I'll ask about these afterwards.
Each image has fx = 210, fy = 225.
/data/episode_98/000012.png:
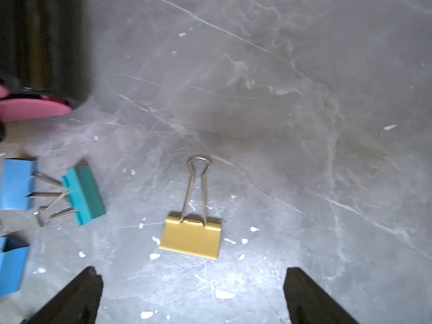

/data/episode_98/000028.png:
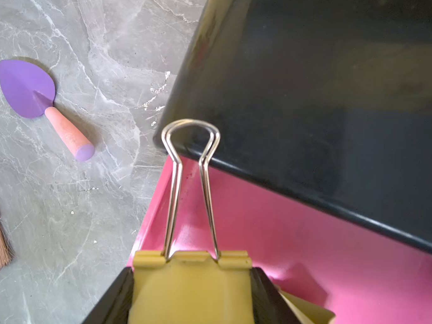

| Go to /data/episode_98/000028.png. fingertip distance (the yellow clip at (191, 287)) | 10 mm |
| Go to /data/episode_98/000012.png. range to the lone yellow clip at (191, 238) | 186 mm |
